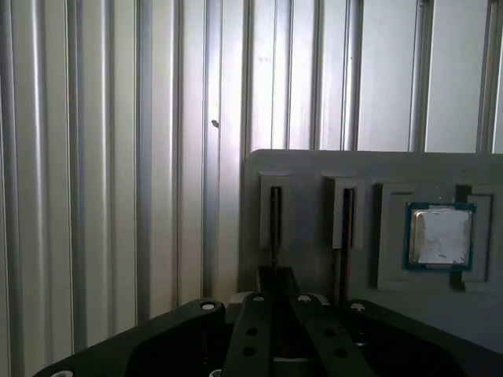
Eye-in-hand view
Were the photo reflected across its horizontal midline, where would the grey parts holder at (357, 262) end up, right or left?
right
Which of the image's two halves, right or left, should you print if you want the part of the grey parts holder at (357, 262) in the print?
right
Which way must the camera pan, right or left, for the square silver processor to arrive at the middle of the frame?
right
